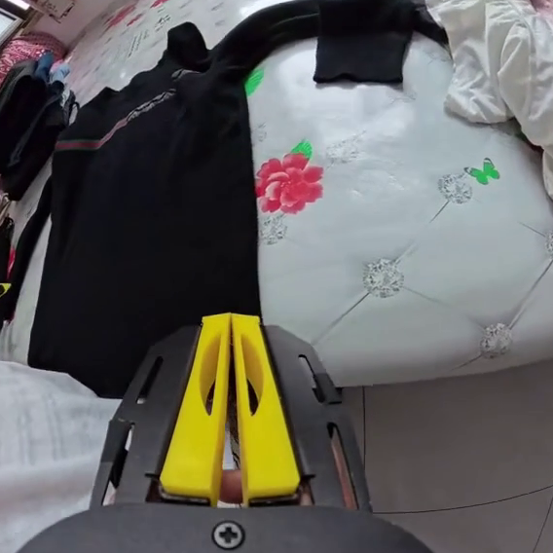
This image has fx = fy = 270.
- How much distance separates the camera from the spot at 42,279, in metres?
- ~0.486 meters
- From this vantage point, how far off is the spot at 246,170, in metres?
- ~0.340 meters
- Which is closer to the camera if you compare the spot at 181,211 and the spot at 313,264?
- the spot at 313,264
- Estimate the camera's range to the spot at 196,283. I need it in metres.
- ~0.321 meters
